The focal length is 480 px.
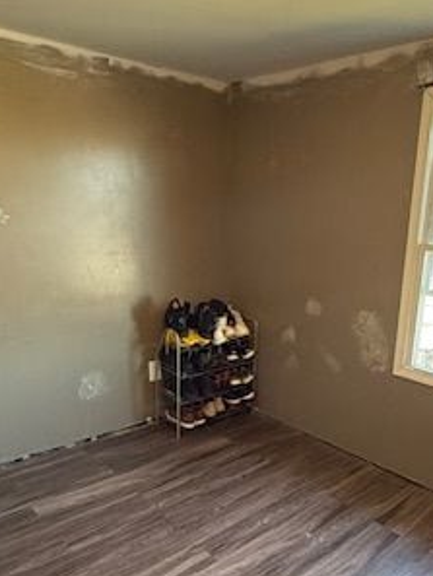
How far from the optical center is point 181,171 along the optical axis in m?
3.31

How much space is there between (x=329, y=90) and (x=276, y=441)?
2.06 m

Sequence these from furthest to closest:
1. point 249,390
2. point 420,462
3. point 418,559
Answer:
point 249,390
point 420,462
point 418,559

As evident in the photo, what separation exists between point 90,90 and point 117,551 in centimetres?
236

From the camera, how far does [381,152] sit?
258 centimetres

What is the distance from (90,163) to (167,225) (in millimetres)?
577

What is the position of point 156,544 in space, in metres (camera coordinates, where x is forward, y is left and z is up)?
(1.99, 0.26, -1.14)

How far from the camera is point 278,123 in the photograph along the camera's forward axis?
10.3ft

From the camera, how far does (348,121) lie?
8.98 feet

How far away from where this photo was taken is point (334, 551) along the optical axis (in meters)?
1.87

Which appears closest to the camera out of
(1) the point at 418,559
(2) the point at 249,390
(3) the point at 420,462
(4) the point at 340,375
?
(1) the point at 418,559

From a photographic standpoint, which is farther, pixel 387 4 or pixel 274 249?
pixel 274 249

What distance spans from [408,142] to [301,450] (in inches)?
70.8

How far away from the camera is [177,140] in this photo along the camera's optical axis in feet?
10.8

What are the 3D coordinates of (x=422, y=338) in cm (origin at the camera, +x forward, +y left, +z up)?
(244, -110, -28)

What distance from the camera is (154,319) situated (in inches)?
128

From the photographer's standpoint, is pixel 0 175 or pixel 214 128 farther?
pixel 214 128

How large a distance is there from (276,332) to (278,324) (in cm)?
6

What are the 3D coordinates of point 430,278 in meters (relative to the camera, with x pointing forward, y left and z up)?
(2.41, -1.11, 0.03)

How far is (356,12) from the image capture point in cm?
211

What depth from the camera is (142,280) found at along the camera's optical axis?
3183 millimetres

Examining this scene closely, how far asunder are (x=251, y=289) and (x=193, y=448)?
1.17m

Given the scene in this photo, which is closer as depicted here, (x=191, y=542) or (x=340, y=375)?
(x=191, y=542)
